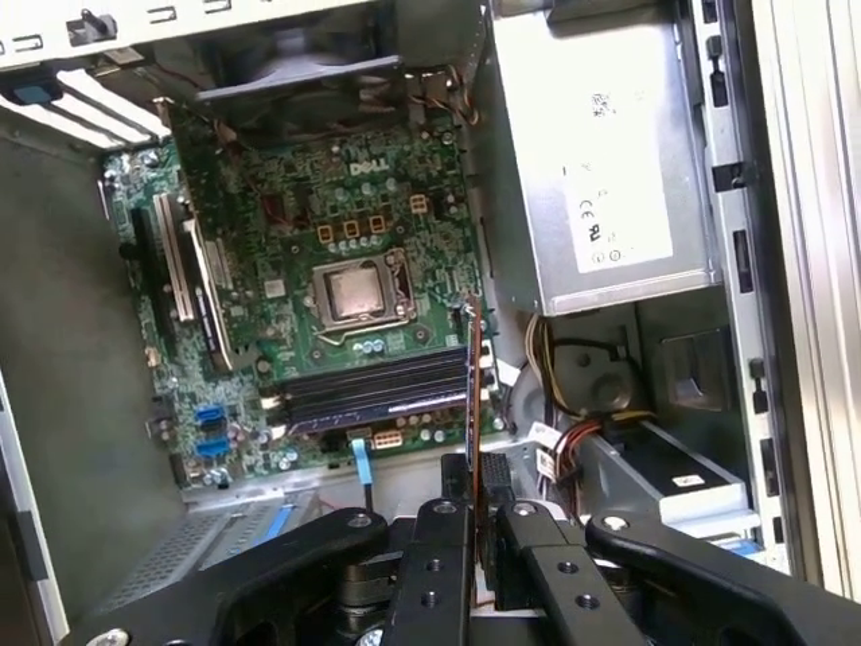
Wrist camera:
Q: What is the camera-frame offset (left/right, up/down, forward/back) of the motherboard at pixel x=306, y=275 relative to the processor socket at pixel x=363, y=292? In inches, please.
A: 1.6 in to the left, 0.5 in up, 0.1 in forward
Q: Is the processor socket too wide for fingers limited to a 0.9 in opening? Write 1 for yes and 0 for no.
A: 1
